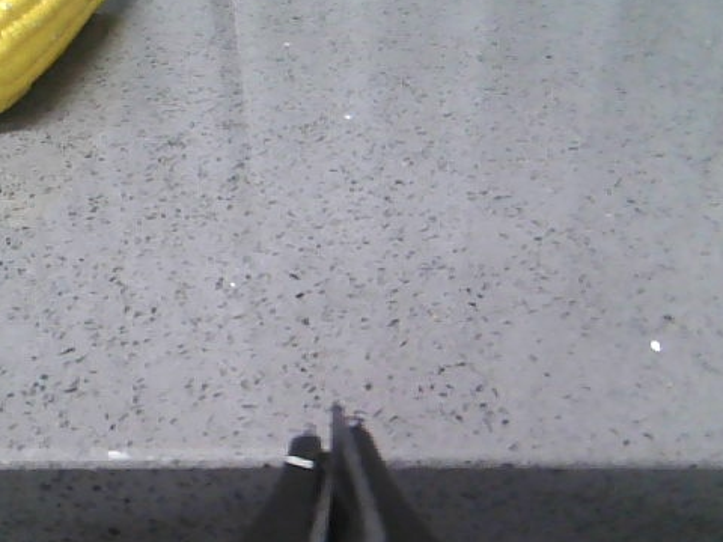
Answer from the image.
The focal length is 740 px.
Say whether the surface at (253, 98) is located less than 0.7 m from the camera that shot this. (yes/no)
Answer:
Yes
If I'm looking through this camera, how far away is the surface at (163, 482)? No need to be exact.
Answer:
0.16 m
